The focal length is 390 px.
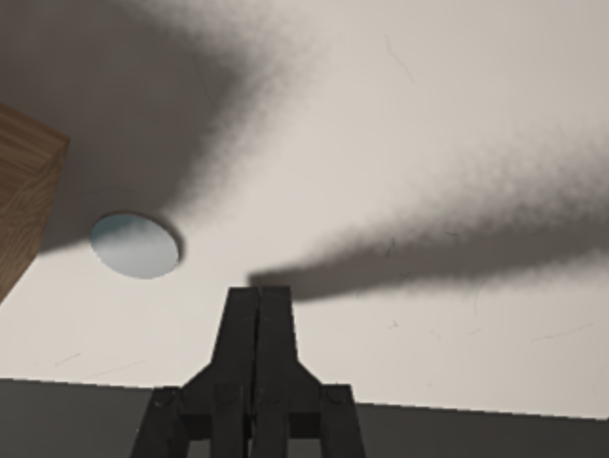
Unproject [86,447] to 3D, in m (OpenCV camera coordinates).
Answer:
(-0.122, 0.120, 0.207)

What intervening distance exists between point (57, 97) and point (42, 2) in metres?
0.019

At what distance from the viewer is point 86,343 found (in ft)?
0.480

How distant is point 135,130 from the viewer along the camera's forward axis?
3.66 inches

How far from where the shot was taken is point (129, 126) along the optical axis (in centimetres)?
9.2

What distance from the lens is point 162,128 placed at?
0.093m

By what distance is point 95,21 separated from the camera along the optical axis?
79 millimetres

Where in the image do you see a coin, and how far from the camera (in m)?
(135,244), 0.113 m

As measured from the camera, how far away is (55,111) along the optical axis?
9.0 cm

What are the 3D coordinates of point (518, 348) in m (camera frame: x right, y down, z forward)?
(0.080, 0.045, 0.150)

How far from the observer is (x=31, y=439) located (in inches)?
7.92

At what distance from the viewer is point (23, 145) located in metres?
0.084
